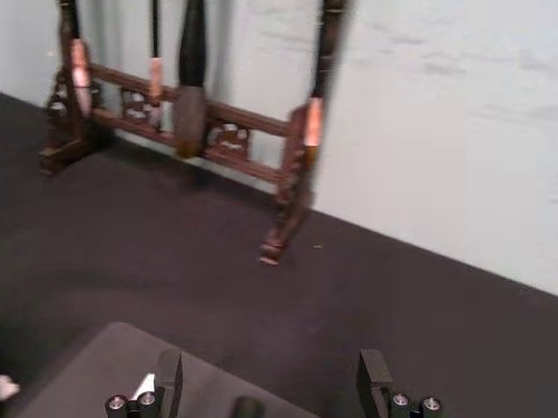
Give me the range from the camera to the spot at (248, 33). Answer: ~39.0 cm
I want to know how far the spot at (248, 33) is from the spot at (344, 103). Answer: ~10.5 cm
what is distance of the spot at (427, 103) to the camera Answer: ~35.7 cm
From this vantage point, how far off is the spot at (313, 282)? Answer: ~36.3 cm
Taking depth into account, what's the distance between the spot at (427, 103) and the spot at (184, 83)? Answer: ~19.2 cm
